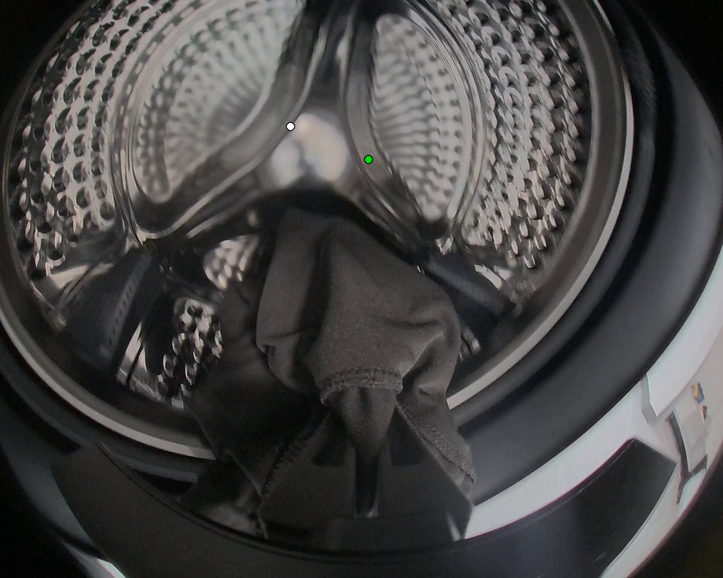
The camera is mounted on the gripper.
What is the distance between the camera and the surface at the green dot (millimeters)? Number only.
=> 184
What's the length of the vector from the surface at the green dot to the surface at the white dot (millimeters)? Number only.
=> 85
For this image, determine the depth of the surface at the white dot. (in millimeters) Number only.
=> 142
